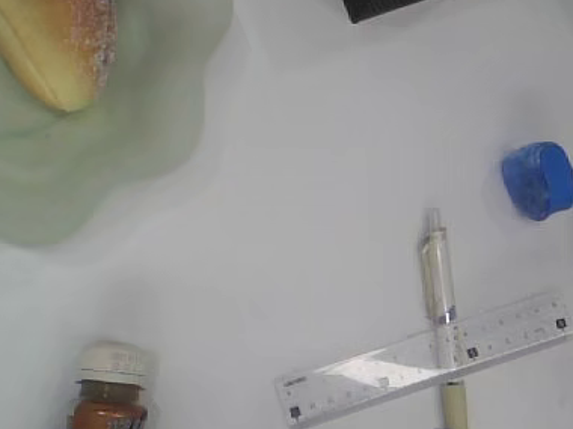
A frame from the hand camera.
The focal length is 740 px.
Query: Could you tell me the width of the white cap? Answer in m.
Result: ~0.019 meters
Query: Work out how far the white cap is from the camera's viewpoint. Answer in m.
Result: ~0.344 meters
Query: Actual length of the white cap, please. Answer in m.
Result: ~0.030 meters
